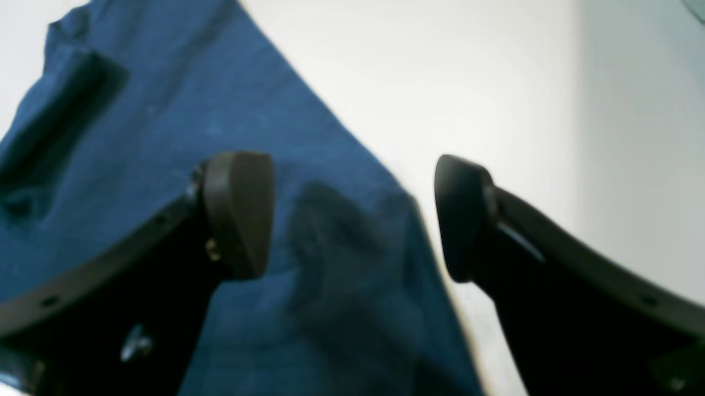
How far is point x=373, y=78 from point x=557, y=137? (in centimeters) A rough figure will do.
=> 9 centimeters
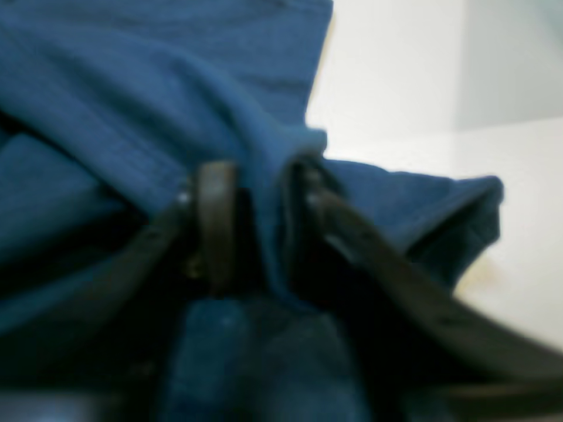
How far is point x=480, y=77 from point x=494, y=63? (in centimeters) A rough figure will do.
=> 2 centimeters
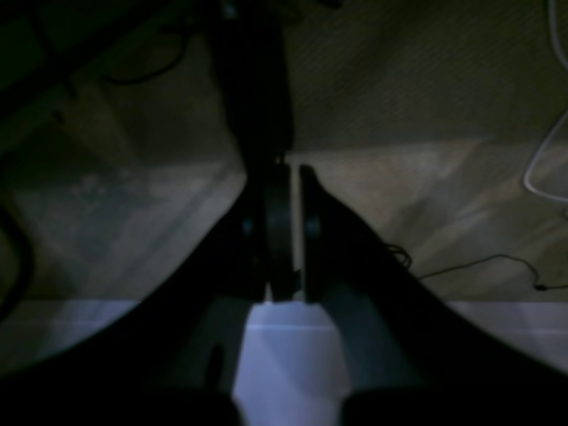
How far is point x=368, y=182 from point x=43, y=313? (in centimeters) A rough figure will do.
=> 115 centimeters
